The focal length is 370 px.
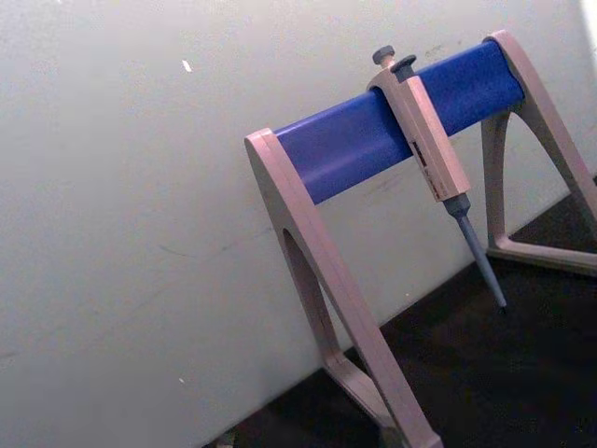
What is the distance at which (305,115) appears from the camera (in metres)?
0.480

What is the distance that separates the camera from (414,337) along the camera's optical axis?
46.4cm

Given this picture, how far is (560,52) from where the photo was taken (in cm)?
65.1

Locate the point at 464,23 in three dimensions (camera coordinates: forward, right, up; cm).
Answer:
(56.6, 25.5, 30.3)

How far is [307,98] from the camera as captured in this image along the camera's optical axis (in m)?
0.478

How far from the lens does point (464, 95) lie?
0.355 meters

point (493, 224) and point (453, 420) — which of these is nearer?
point (453, 420)

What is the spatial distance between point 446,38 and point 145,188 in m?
0.485

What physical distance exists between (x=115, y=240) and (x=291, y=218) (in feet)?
0.721

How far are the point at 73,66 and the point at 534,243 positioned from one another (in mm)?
636

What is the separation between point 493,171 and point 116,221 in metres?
0.459

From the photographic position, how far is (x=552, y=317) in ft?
1.313

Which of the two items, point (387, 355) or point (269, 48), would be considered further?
point (269, 48)

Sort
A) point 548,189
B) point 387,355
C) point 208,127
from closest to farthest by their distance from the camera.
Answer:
point 387,355, point 208,127, point 548,189

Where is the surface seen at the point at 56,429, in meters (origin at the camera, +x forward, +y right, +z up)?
(0.382, -0.256, -0.222)

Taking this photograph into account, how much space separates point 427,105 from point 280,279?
0.277 metres

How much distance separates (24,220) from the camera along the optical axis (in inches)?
14.23

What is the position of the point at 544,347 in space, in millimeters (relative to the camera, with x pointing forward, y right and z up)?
(369, 248, -131)

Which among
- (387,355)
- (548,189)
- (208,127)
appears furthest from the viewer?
(548,189)

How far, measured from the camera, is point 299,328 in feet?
1.616

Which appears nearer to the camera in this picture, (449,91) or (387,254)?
(449,91)

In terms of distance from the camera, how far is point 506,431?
0.308 metres

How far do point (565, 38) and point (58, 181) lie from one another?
0.827m
